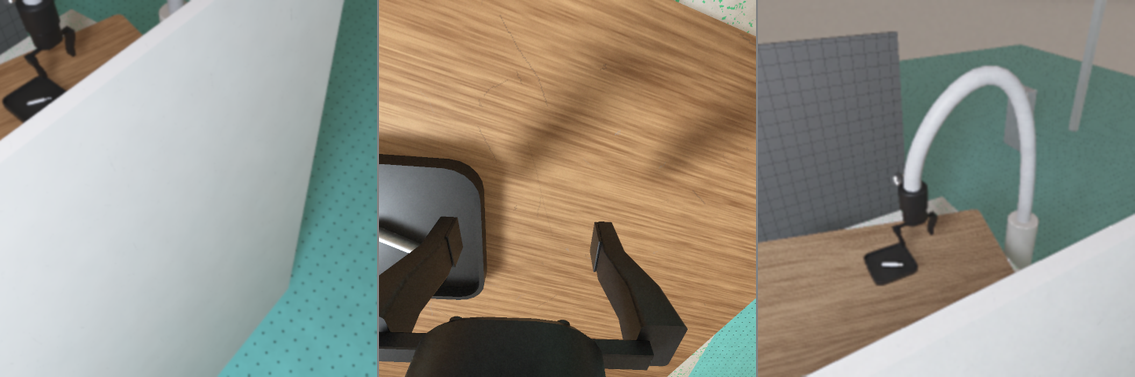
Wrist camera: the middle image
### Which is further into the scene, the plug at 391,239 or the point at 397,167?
The plug at 391,239.

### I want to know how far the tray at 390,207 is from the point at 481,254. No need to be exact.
~3 in.

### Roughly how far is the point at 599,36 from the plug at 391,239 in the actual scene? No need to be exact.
~7 in.

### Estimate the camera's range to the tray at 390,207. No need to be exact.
~7 in.

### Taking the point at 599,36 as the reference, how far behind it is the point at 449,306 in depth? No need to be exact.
~4 in.

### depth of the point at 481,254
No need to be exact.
~7 in.

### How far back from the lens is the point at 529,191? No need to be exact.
~7 in.

